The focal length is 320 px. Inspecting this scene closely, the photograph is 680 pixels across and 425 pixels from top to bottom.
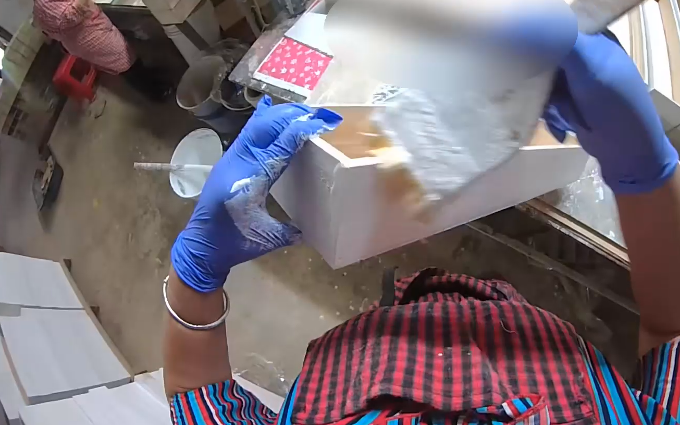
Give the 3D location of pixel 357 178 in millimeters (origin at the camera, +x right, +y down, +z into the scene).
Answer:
(10, -20, 184)

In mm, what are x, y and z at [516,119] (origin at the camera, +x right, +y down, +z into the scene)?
(95, -53, 152)

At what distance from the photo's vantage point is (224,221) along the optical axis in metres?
0.217

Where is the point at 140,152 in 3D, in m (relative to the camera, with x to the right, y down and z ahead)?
(-1.321, -0.383, 1.775)

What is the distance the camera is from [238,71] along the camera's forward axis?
858 mm

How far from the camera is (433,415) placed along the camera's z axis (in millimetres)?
178

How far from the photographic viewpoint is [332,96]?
74.0cm

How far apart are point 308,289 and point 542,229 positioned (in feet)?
3.147

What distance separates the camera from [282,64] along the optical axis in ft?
2.675

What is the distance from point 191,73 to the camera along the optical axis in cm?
136.4

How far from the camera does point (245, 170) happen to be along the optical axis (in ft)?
0.690

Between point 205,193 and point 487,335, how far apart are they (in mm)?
246

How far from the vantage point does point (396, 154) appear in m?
0.193

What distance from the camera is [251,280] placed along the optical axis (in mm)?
1309

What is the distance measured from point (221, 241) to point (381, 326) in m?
0.147
